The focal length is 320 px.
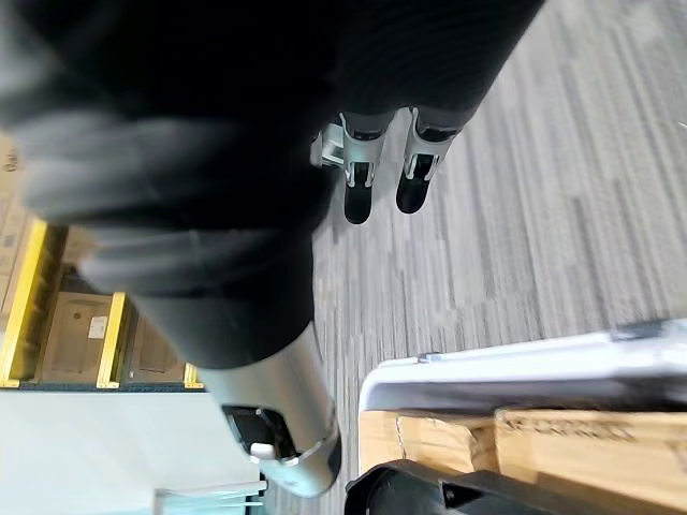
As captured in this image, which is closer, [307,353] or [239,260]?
[239,260]

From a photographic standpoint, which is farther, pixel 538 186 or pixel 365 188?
pixel 538 186

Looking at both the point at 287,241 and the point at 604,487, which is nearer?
the point at 287,241

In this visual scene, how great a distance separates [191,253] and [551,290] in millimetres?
739

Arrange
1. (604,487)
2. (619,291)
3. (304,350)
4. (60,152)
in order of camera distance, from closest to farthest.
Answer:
(60,152)
(304,350)
(604,487)
(619,291)

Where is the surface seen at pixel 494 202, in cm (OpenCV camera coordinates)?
(39.1, -16.7, 78.5)

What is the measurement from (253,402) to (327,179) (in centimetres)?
6.5

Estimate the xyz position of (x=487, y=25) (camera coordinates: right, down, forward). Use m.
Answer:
(0.032, -0.050, 0.065)

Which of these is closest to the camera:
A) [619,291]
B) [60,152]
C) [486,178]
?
[60,152]

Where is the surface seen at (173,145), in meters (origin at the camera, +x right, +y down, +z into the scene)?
(-0.025, -0.019, 0.050)

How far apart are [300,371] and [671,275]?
0.65m

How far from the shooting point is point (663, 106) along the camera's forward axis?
50.7 centimetres

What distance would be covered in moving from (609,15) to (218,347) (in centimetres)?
90.6

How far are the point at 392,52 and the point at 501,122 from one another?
0.88m

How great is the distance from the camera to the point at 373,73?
7.3 centimetres

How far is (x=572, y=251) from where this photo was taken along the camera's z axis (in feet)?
2.01

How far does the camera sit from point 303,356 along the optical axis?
3.60 inches

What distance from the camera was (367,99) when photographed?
0.08m

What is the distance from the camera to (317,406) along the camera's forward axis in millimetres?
112

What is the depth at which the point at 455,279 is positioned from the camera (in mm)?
866

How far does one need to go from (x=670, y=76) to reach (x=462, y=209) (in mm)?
447

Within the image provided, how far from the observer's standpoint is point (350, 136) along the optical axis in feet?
0.44

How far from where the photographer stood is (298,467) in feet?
0.41
